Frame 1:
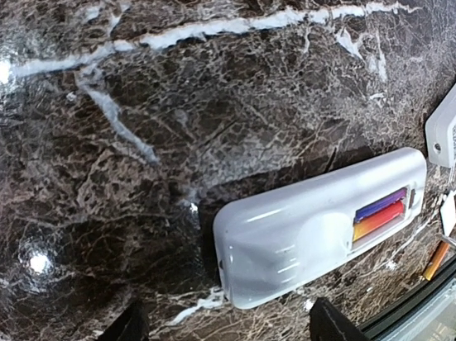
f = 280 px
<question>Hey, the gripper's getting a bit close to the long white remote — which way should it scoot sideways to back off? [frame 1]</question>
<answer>Left</answer>
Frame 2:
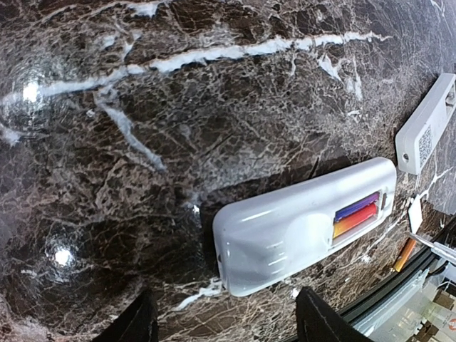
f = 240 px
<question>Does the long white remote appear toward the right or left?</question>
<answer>Right</answer>
